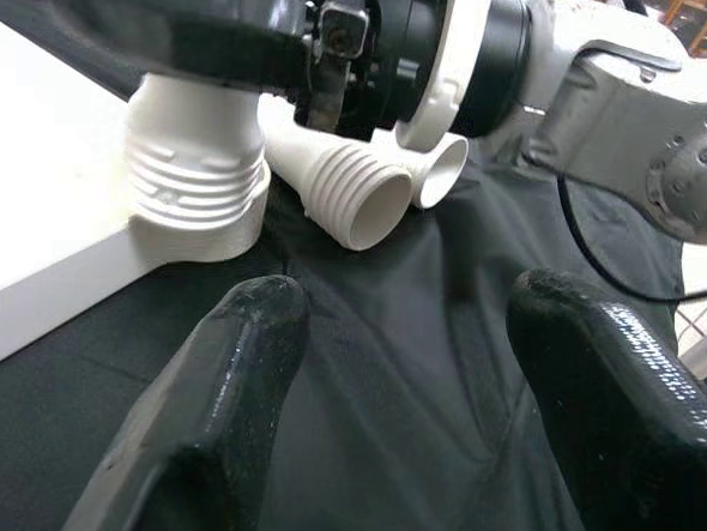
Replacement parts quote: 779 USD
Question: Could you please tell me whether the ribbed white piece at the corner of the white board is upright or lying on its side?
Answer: It is upright.

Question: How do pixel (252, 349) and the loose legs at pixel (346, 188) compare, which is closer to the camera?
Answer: Pixel (252, 349)

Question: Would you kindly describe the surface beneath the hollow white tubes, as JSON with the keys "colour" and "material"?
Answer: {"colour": "black", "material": "fabric"}

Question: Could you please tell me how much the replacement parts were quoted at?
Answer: 779 USD

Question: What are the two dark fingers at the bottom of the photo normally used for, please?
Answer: Gripping and holding objects

